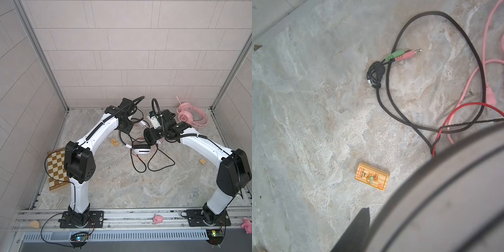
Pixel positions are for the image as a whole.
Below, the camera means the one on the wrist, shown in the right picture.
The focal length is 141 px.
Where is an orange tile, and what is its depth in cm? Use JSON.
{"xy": [372, 176], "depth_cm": 25.4}
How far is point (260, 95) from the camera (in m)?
0.293
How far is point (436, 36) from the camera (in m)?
0.241
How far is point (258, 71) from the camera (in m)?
0.291
